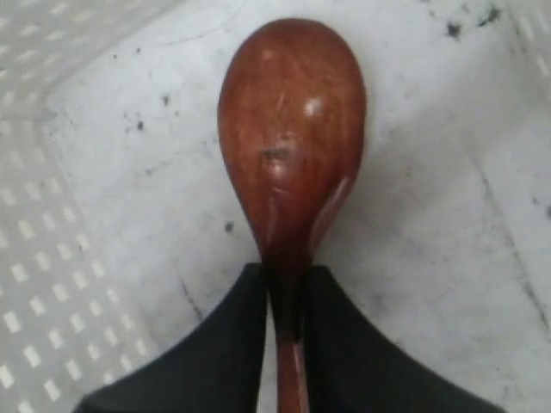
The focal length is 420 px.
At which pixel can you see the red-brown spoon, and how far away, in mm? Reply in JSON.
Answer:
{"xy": [291, 129], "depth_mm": 102}

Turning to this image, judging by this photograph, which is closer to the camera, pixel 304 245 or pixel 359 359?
pixel 359 359

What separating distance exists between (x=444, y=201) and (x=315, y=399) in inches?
2.59

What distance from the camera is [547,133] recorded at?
0.386ft

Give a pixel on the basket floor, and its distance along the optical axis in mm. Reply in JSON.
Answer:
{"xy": [430, 216], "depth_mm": 125}

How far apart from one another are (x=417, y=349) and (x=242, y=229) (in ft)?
0.22

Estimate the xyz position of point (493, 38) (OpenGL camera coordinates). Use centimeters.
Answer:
(5.9, 4.1, -11.5)

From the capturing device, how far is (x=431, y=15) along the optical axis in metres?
0.12

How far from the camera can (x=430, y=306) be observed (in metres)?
0.13

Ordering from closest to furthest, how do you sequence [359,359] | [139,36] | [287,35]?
1. [359,359]
2. [287,35]
3. [139,36]

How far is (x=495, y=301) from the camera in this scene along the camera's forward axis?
0.419 feet

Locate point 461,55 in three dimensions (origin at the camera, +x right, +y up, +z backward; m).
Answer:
(0.051, 0.037, -0.116)

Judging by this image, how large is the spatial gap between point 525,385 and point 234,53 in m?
0.13

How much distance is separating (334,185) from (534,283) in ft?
0.23

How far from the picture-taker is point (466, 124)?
0.12 meters

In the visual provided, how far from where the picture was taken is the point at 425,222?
0.12 metres

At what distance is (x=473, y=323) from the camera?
130mm

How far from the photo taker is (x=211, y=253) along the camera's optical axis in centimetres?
13.3
